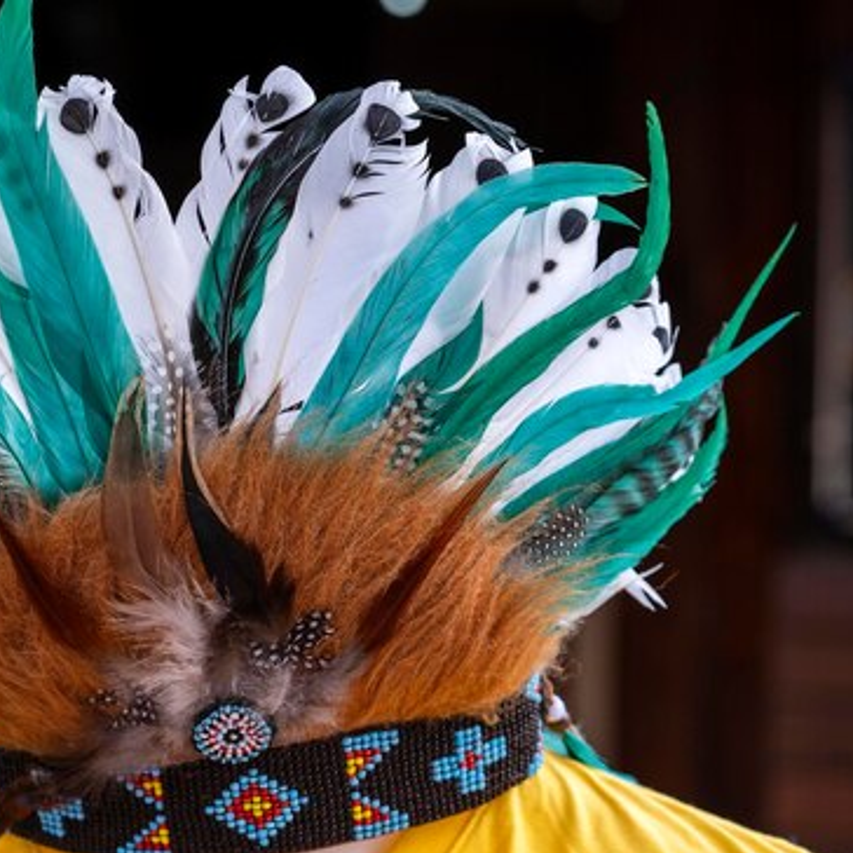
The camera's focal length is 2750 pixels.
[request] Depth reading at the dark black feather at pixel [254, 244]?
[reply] That's 887 millimeters.
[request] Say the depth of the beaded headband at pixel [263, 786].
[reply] 899 millimeters or so.
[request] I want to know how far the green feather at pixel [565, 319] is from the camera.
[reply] About 903 millimeters from the camera.
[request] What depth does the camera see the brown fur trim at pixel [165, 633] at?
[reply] About 878 millimeters.
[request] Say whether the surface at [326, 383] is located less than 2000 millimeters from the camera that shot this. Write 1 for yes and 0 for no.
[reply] 1
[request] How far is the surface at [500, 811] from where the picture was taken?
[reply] The surface at [500, 811] sits about 929 millimeters away.
